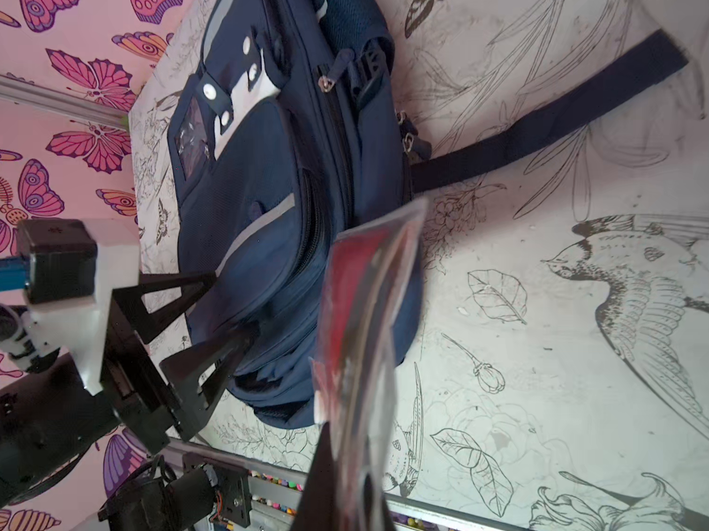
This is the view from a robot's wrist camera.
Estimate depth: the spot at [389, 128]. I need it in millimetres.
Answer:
225
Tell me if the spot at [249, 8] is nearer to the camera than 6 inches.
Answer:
no
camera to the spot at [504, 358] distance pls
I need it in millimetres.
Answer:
238
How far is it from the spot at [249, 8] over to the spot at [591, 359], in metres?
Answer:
0.404
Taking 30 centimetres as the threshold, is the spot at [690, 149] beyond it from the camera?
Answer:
no
